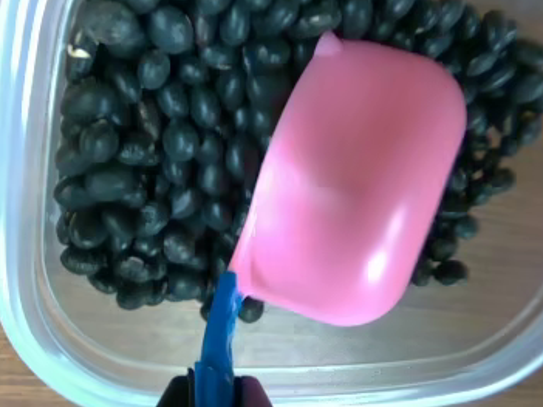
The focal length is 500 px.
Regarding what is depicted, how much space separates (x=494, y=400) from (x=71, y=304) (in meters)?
0.239

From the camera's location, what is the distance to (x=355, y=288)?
12.4 cm

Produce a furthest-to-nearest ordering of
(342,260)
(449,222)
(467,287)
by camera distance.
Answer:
(467,287), (449,222), (342,260)

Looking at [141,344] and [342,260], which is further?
[141,344]

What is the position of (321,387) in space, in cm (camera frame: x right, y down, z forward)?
(2.2, 8.5, 23.3)

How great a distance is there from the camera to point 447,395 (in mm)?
270

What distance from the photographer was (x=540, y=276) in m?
0.262

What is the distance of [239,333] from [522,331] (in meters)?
0.160

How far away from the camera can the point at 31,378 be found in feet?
0.566

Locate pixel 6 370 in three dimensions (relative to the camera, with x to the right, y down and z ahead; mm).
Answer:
(-94, 60, 167)

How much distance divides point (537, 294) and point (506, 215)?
5.8cm

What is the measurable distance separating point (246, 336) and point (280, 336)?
0.016 meters

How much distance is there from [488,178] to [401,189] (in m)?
0.057

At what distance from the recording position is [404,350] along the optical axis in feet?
0.803

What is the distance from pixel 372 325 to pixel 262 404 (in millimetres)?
159

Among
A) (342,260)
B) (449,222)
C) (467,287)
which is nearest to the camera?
(342,260)

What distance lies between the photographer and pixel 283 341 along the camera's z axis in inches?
8.39

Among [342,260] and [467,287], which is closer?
[342,260]

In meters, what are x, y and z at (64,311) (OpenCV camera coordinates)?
(-0.073, 0.038, 0.168)

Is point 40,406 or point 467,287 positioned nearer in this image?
point 40,406

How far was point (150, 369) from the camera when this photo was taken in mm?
191

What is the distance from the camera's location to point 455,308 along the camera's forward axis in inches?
9.74

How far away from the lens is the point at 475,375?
27.3cm
